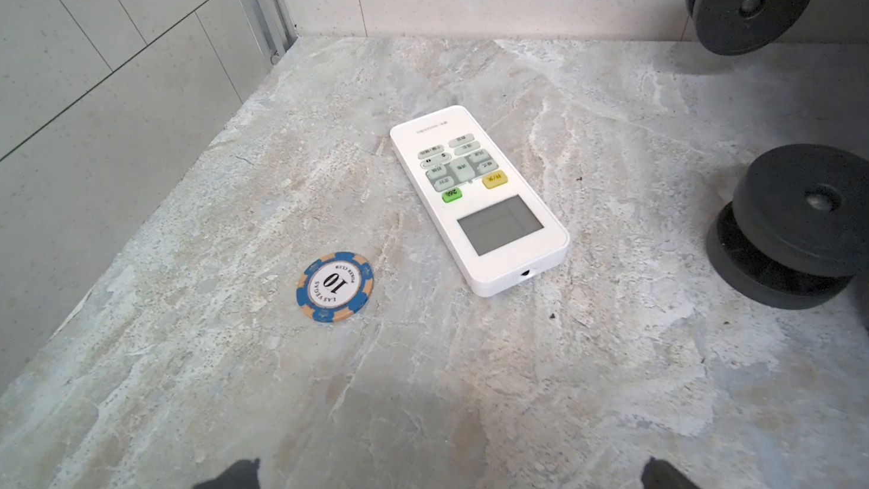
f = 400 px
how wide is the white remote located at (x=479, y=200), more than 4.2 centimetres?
Yes.
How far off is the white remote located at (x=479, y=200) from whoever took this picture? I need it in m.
0.218 metres.
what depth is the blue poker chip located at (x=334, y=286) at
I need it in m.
0.213 metres.
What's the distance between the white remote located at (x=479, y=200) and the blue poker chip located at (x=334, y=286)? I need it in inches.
3.5 inches.
